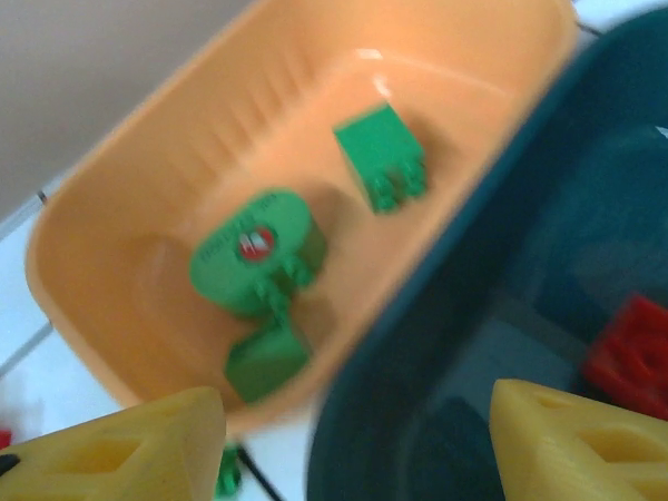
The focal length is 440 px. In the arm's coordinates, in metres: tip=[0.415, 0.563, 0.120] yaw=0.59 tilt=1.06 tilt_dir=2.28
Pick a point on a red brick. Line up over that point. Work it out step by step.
Red brick: pixel (648, 357)
Where the gripper would land: (404, 462)
Offset right in the picture ≈ 0.087 m
Offset up in the picture ≈ 0.026 m
Picture right, in the arm's axes = (cos(yaw), sin(yaw)) = (cos(0.59), sin(0.59)) = (0.831, 0.556)
Picture up, in the arm's axes = (-sin(yaw), cos(yaw)) = (-0.556, 0.831)
Move = offset right · picture right + offset up · picture up = 0.087 · (0.831, 0.556) + 0.026 · (-0.556, 0.831) = (0.058, 0.070) m
Target = tip + move = (0.415, 0.563) + (0.058, 0.070) = (0.473, 0.633) m
Length of the move = √(0.058² + 0.070²) = 0.091 m
Lined up before the move (within 0.02 m)? 0.091 ≥ 0.02, so no
